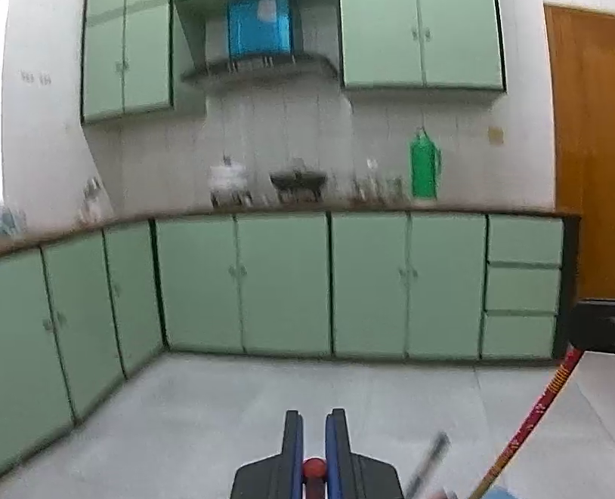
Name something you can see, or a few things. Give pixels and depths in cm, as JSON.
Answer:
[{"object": "red-tipped chopstick", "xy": [313, 470], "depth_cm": 9.9}]

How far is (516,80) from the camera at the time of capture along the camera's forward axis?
7.519 ft

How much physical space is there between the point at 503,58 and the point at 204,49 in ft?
5.609

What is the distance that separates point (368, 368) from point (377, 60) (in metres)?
1.469

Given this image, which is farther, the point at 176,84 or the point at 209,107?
the point at 209,107

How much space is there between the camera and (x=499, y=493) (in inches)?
20.47

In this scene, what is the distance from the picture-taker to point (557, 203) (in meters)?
2.347

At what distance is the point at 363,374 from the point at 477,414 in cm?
61.0

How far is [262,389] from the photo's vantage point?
1977mm

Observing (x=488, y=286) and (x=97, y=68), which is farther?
(x=97, y=68)

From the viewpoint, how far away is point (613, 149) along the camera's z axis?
2.216m

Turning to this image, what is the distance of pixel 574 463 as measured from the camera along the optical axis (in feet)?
4.067

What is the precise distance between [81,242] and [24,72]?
1069mm

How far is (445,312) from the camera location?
81.21 inches

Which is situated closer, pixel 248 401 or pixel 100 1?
pixel 248 401

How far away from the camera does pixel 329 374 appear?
211.0cm

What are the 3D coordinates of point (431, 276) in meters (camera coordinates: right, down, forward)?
(0.564, 0.117, 2.052)

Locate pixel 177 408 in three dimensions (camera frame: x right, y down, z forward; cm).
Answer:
(-55.2, 65.6, 180.9)
